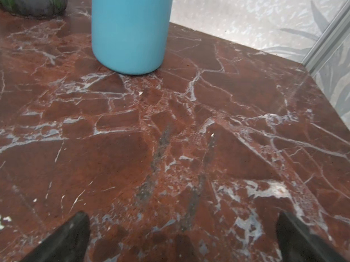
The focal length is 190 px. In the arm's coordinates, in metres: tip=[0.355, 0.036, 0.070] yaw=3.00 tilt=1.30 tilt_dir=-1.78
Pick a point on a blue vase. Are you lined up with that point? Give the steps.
Blue vase: at (131, 6)
Where the gripper would land if lowered vertically: (158, 255)
Offset right in the image ≈ -0.058 m
Offset up in the image ≈ 0.190 m
Image right, in the arm's axes = (cos(yaw), sin(yaw)) = (cos(3.00), sin(3.00)) = (-0.990, 0.141)
Image up, in the arm's axes = (-sin(yaw), cos(yaw)) = (-0.141, -0.990)
Move = offset right · image right + offset up · image up = -0.058 · (-0.990, 0.141) + 0.190 · (-0.141, -0.990) = (0.031, -0.196) m
New position = tip + move = (0.355, 0.036) + (0.031, -0.196) = (0.386, -0.160) m
Length of the move = √(0.031² + (-0.196)²) = 0.198 m
Lined up (within 0.02 m)? 0.198 ≥ 0.02, so no
